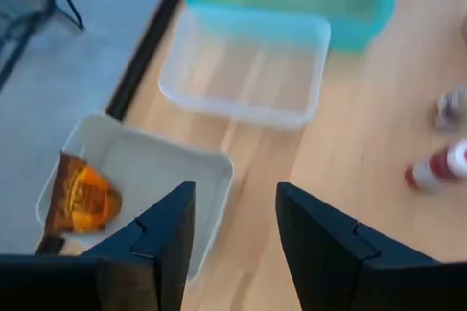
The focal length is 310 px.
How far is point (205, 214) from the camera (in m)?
0.379
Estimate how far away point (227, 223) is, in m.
0.373
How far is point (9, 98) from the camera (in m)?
1.541
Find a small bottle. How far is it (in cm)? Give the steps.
Location: (459, 162)
Edges: (444, 147), (455, 183)
Span in the image = √((455 − 444)² + (183 − 147)²) = 38 px
Real span ≈ 3.4 cm
Depth = focal length × real span / span in the image = 310 × 3.4 / 38 = 27.7 cm
